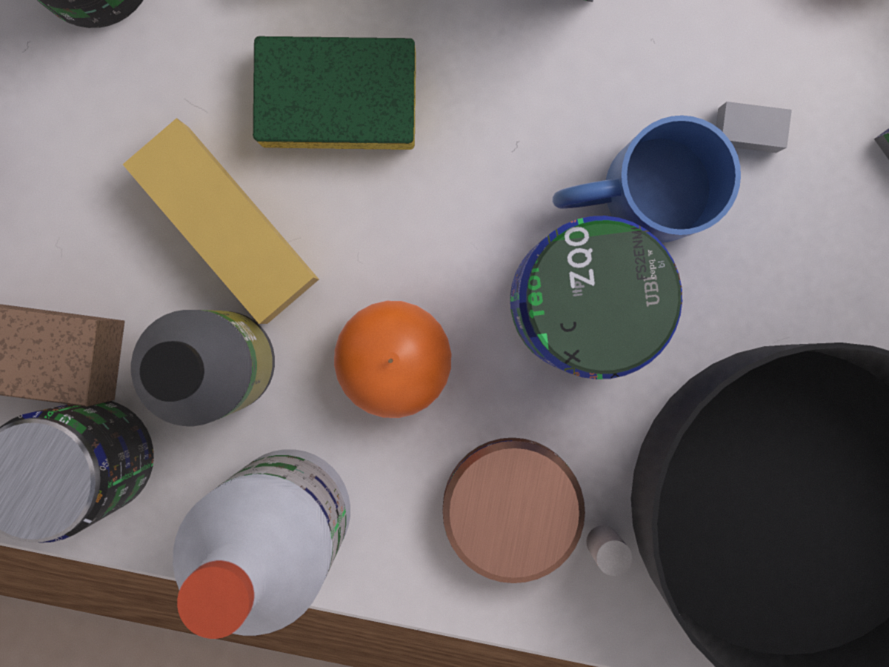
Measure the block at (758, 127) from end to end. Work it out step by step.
Actual span ~ 4.2 cm
Edge pixels: (717, 122), (788, 131)
Apparent span = sqrt((788 - 717)**2 + (131 - 122)**2) = 72 px
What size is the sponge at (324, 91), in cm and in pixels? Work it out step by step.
Actual span ~ 9.5 cm
Edge pixels: (254, 91), (415, 93)
Apparent span = sqrt((415 - 254)**2 + (93 - 91)**2) = 161 px
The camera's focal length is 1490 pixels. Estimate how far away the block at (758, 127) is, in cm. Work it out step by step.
Distance = focal length * actual span / apparent span = 1490 * 4.2 / 72 = 86.9 cm
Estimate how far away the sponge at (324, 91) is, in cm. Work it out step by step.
Distance = focal length * actual span / apparent span = 1490 * 9.5 / 161 = 87.9 cm
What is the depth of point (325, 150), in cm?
92.0
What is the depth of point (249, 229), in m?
0.878
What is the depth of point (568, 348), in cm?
78.3
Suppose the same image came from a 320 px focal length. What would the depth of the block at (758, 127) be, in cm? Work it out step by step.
Distance = focal length * actual span / apparent span = 320 * 4.2 / 72 = 18.7 cm
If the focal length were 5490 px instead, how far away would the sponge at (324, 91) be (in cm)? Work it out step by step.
Distance = focal length * actual span / apparent span = 5490 * 9.5 / 161 = 323.9 cm
